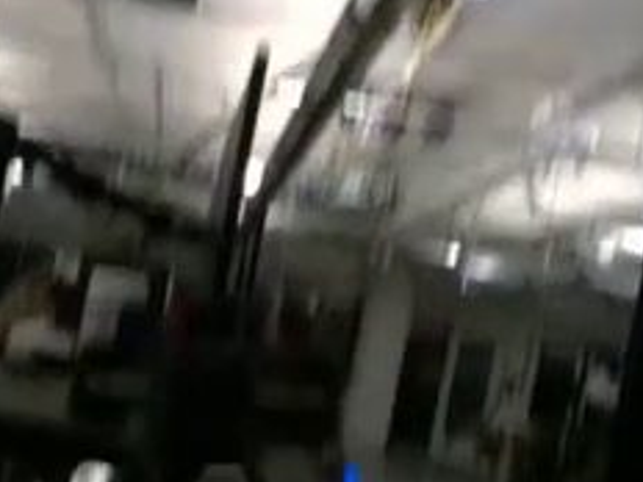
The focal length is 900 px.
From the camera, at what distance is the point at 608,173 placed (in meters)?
4.291

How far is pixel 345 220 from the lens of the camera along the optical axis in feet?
14.517

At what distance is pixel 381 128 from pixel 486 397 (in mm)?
1351

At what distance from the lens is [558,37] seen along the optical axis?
384.1 cm

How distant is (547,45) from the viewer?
12.797 ft

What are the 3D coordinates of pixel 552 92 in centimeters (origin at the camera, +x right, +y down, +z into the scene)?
(95.9, -61.6, 413.6)

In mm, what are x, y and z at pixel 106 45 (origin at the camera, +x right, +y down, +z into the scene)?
(-986, -886, 4109)

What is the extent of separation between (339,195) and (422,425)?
1163mm

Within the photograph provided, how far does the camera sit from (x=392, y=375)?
4.330 metres

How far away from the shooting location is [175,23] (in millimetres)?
3963

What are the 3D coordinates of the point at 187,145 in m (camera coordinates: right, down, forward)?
(-0.691, -0.478, 4.578)

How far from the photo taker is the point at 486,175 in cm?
436.8

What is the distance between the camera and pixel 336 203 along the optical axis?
4440 mm

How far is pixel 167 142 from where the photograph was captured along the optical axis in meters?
4.573

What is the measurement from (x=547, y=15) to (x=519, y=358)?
149.5 centimetres
